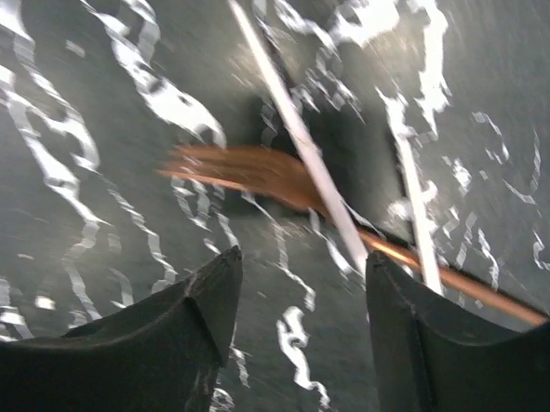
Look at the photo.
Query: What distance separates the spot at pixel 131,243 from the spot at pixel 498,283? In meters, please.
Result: 0.172
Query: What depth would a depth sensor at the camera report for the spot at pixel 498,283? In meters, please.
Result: 0.180
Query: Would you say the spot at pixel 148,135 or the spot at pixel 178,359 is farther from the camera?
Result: spot at pixel 148,135
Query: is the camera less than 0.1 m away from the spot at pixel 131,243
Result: No
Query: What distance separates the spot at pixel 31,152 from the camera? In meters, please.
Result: 0.179
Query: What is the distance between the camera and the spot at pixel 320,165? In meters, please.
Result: 0.159
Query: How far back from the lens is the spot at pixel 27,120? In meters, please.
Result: 0.174
